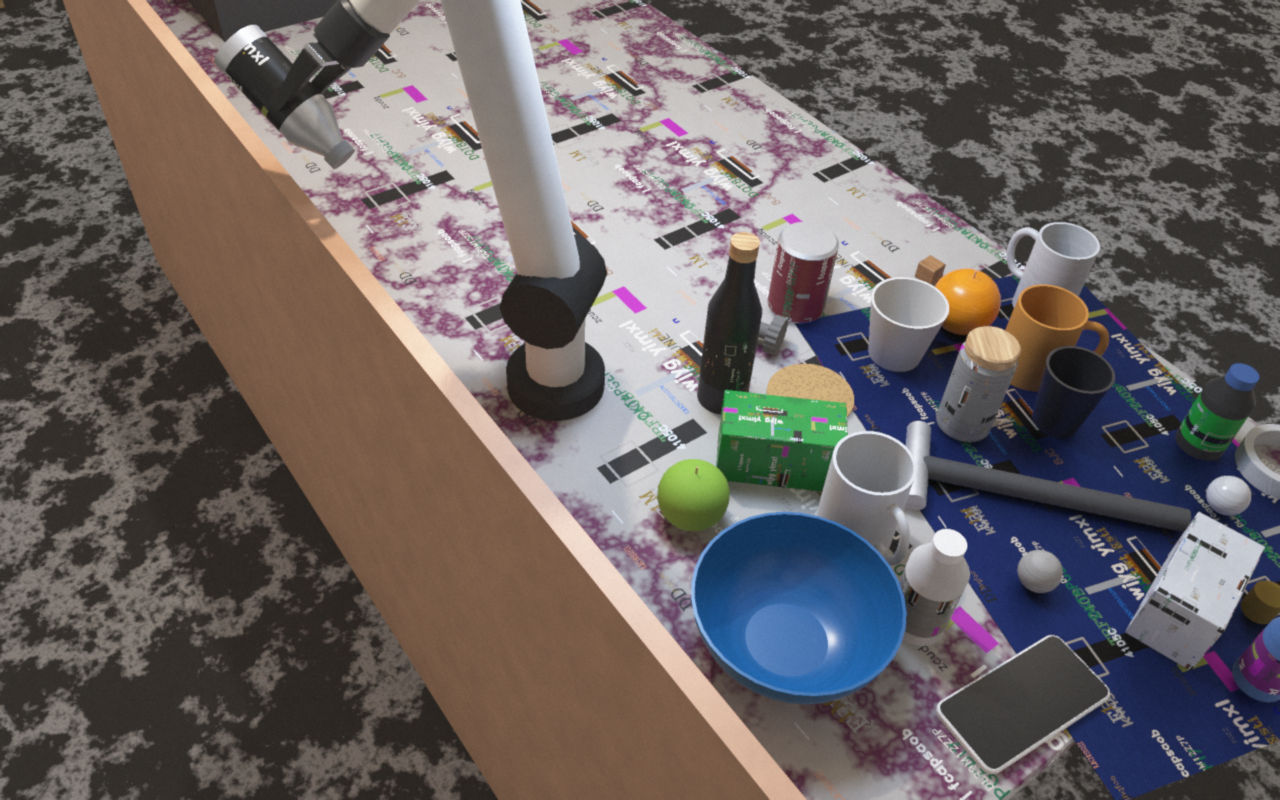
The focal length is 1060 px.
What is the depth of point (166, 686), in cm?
163.8
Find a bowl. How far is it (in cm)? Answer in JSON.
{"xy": [797, 607], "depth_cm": 105.8}
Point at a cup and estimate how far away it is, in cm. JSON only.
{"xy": [1066, 402], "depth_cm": 118.6}
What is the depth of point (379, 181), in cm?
152.3
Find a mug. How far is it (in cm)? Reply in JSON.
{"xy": [1053, 263], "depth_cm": 130.7}
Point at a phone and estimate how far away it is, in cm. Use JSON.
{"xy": [1022, 703], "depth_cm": 99.0}
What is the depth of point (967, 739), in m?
0.963
